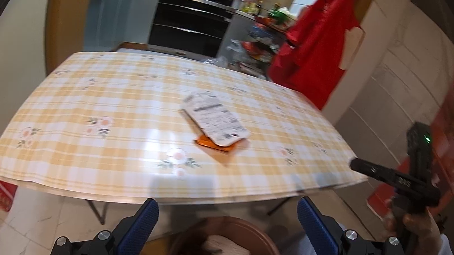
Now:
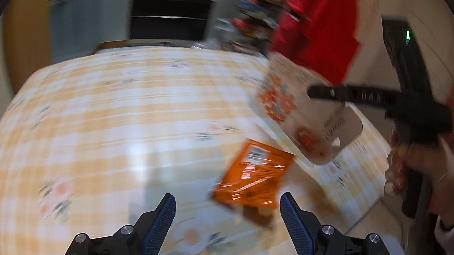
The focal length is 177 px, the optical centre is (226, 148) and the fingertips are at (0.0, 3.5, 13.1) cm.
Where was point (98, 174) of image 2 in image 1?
[130, 119]
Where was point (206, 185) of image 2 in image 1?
[192, 136]
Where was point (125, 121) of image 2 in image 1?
[151, 98]
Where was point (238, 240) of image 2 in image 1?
[203, 165]
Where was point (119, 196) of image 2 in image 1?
[142, 130]
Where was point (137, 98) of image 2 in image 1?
[159, 87]
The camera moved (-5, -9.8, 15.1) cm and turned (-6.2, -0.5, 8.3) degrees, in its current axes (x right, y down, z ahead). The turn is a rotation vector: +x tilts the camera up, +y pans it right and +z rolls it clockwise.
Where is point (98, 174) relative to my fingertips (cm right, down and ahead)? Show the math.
Match in image 1: (130, 119)
Lens distortion: too large to triangulate
Depth by eye ≈ 17.2 cm
Right of the camera ≈ -15.7 cm
Down from the camera ≈ 3.2 cm
From the fingertips = (right, down, depth) - fingertips = (-15.7, 3.2, 17.2) - (0.0, 3.5, 13.1) = (-15.7, -0.3, 4.1) cm
Between the fingers? no
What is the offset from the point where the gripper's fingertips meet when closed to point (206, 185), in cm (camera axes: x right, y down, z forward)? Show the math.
Match in image 1: (192, 136)
Lens distortion: small
With the camera's turn undone = (192, 136) rotated by (6.2, 0.5, -8.3) degrees = (190, 122)
Disparity in y = 122 - 185 = -63 px
Pixels from centre = 122 - 148 = -26 px
Depth = (focal length · move down - pixels from centre · move ahead) / disparity = (177 · (-9.8) - (-26) · 15.1) / (-63) = (-1734.6 - (-392.6)) / (-63) = -1342 / (-63) = 21.3 cm
Right of the camera ≈ -2.5 cm
Down from the camera ≈ 4.6 cm
From the fingertips = (right, down, depth) - fingertips = (-2.5, 4.6, 21.3) - (0.0, 3.5, 13.1) = (-2.5, 1.1, 8.2) cm
Between the fingers? no
